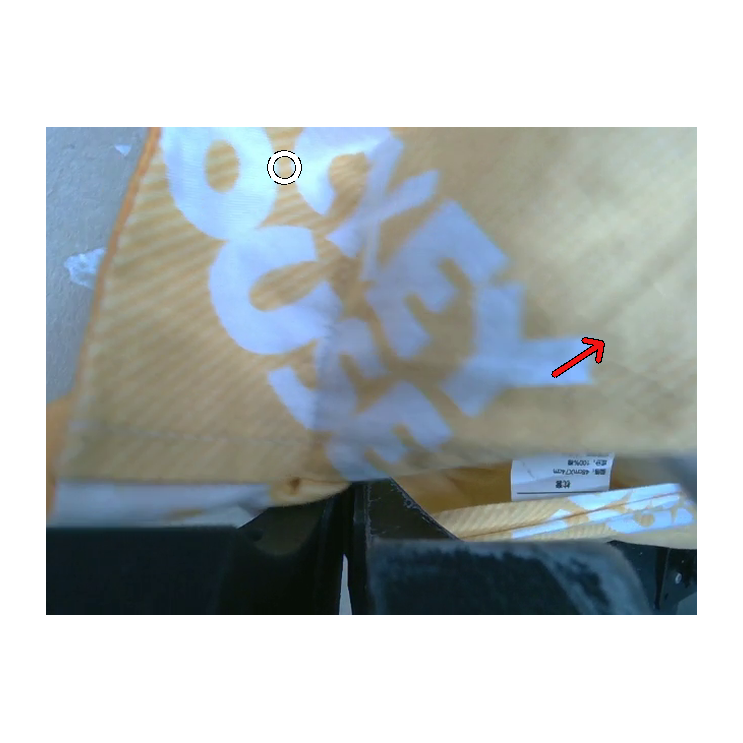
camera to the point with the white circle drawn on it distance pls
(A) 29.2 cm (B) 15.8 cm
(B)
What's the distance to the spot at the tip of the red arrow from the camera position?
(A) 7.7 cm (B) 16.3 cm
(B)
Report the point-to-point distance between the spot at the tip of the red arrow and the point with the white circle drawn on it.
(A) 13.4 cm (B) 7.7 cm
(A)
